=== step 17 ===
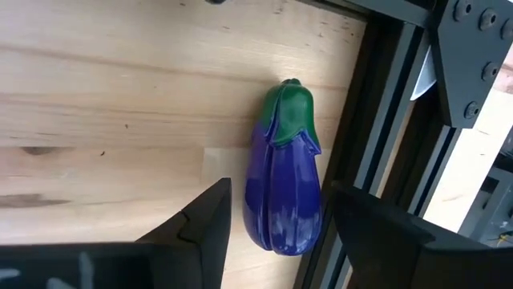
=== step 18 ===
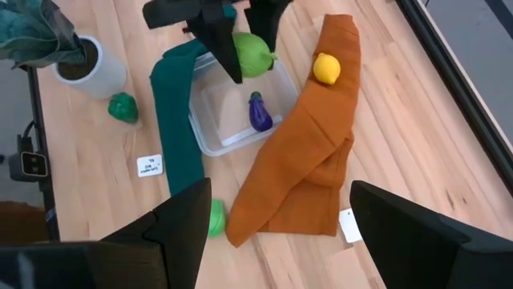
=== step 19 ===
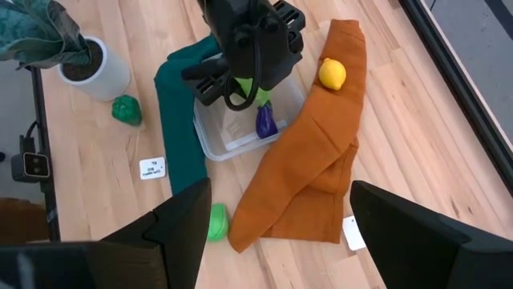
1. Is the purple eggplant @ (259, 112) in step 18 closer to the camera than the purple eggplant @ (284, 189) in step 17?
No.
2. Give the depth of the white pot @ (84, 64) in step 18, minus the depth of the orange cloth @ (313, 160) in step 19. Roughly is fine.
6 cm.
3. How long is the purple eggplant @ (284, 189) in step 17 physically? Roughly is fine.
7 cm.
